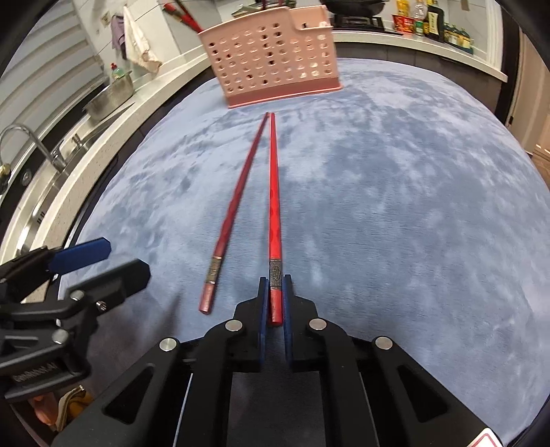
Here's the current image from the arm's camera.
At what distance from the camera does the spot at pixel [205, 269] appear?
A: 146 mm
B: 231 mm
A
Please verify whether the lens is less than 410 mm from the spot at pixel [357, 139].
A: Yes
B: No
A
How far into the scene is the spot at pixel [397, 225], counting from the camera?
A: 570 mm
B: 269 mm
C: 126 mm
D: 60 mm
C
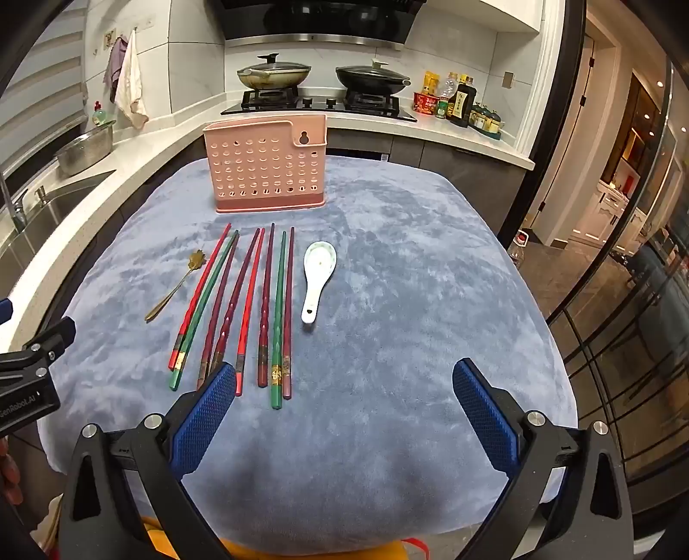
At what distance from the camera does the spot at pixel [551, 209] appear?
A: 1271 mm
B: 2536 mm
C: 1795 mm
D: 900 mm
C
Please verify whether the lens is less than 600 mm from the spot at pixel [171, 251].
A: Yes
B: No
A
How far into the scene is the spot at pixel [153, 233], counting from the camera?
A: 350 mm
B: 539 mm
A
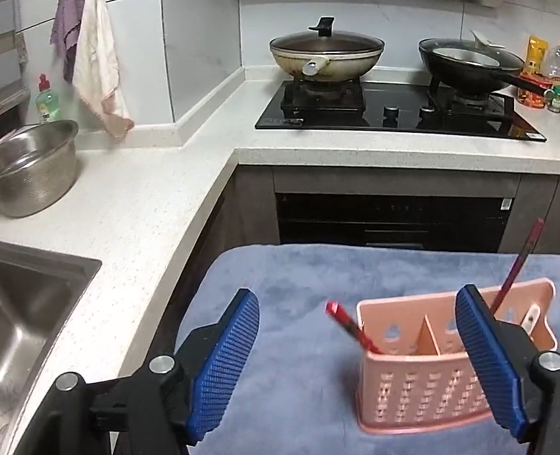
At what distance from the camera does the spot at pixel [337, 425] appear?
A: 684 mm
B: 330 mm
B
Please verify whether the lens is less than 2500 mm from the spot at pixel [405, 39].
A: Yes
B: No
A
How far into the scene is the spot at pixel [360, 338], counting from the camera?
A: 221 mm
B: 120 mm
A
